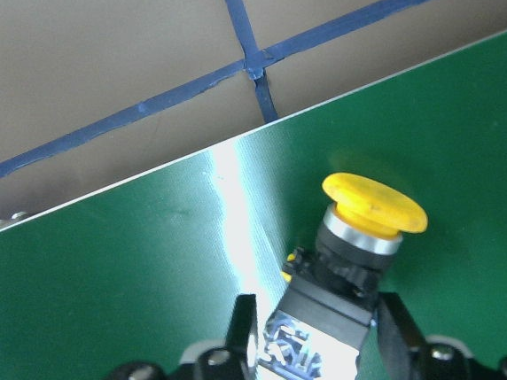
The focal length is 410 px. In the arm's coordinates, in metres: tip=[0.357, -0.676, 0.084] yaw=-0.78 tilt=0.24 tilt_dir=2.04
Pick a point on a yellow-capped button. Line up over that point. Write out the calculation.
Yellow-capped button: at (370, 206)
Where the gripper would land: (316, 318)
Error right in the picture ≈ 0.021 m
Error up in the picture ≈ 0.045 m
Picture right, in the arm's axes = (cos(yaw), sin(yaw)) = (cos(-0.78), sin(-0.78)) = (0.711, -0.703)
Picture up, in the arm's axes = (-sin(yaw), cos(yaw)) = (0.703, 0.711)
Move = error right × picture right + error up × picture up = 0.021 × (0.711, -0.703) + 0.045 × (0.703, 0.711) = (0.047, 0.017) m
Target = tip + move = (0.357, -0.676) + (0.047, 0.017) = (0.404, -0.659) m
Length of the move = √(0.047² + 0.017²) = 0.050 m
Lined up already (within 0.02 m)? 0.050 ≥ 0.02, so no
